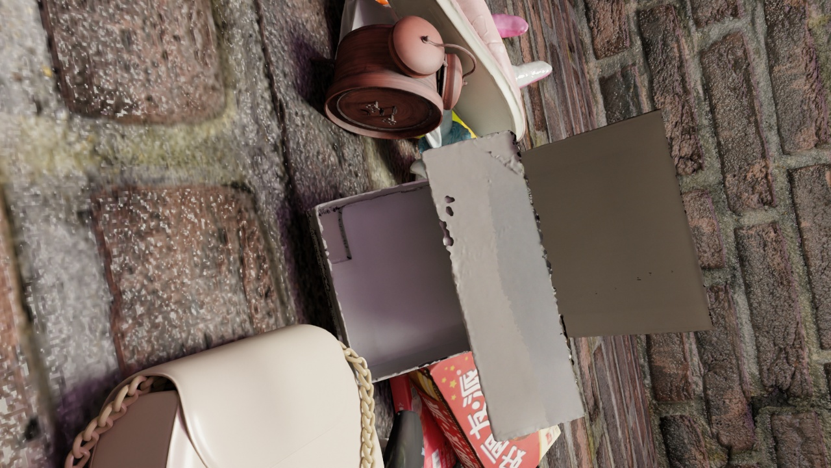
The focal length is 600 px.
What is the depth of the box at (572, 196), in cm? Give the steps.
Endpoints: (334, 312), (715, 212)
True size ≈ 32.8 cm
Size in the image = √((715 - 334)² + (312 - 212)²) = 394 px
Depth = focal length × true size / size in the image = 600 × 32.8 / 394 = 49.9 cm
